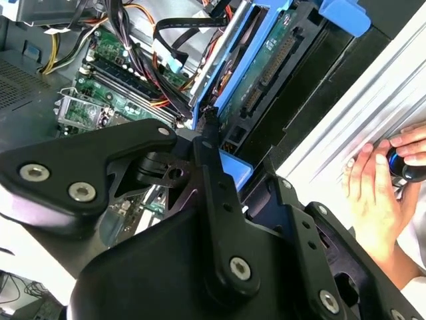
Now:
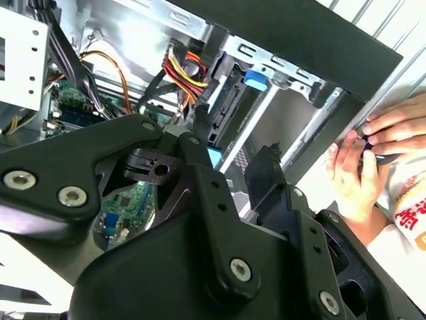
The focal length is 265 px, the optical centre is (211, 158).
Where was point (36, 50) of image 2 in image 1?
out of view
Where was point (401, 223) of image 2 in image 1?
out of view
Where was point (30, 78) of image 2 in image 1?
out of view
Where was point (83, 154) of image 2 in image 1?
on the gripper
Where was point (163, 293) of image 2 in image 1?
on the gripper
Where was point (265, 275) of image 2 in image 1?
on the gripper
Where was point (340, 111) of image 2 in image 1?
[361, 47]
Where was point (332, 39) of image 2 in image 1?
out of view
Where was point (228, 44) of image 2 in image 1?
out of view
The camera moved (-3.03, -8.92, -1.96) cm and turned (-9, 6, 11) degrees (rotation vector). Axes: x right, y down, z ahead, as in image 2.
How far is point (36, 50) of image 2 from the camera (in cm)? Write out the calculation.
In image 1: out of view, so can't triangulate
Depth ≈ 16.0 cm
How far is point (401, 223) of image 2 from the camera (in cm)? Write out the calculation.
In image 1: out of view, so can't triangulate
Depth ≈ 59.8 cm
